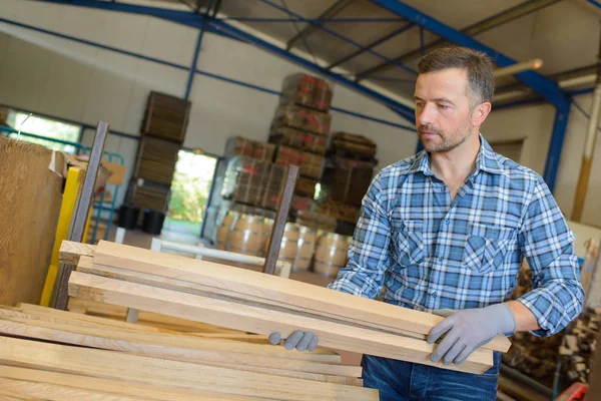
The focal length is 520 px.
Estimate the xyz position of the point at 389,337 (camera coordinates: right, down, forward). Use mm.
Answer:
(291, 449, 1715)

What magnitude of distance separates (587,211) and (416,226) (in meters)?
8.26

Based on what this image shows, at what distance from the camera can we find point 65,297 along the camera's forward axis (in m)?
2.66

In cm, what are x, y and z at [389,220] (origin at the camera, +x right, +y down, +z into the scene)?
(37, 8, 218)

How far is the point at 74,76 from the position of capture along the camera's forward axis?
11.9 metres

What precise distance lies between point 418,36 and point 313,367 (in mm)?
9678

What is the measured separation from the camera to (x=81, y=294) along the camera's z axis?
5.22 ft

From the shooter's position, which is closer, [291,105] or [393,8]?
[393,8]

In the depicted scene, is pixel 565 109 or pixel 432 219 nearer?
pixel 432 219

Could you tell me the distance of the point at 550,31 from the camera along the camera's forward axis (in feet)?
27.6

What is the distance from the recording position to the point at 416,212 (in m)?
2.07

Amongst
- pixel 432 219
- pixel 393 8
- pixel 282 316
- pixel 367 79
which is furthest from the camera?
pixel 367 79

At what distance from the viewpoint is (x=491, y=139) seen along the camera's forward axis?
1205cm

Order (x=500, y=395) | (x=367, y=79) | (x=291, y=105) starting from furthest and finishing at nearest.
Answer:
(x=367, y=79) > (x=291, y=105) > (x=500, y=395)

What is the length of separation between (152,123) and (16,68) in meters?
3.04

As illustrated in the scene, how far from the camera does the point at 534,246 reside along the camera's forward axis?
6.16ft

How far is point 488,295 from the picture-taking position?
6.33ft

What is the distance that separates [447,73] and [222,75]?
1180 cm

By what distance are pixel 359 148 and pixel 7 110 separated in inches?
304

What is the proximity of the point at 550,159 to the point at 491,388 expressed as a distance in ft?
30.0

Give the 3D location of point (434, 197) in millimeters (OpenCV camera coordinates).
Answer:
(525, -10, 2053)

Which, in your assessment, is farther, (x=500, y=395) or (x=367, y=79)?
(x=367, y=79)

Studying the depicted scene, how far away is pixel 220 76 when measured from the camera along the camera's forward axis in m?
13.1
